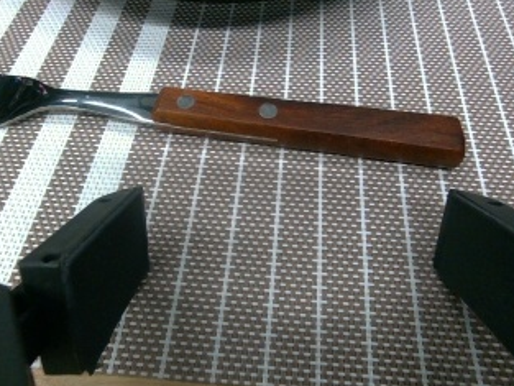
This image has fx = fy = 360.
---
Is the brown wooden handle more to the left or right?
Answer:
right
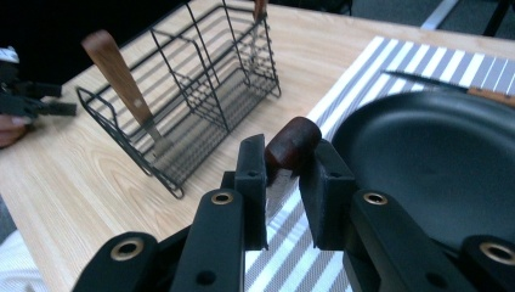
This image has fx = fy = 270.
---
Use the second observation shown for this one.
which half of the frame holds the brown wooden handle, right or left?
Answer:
left
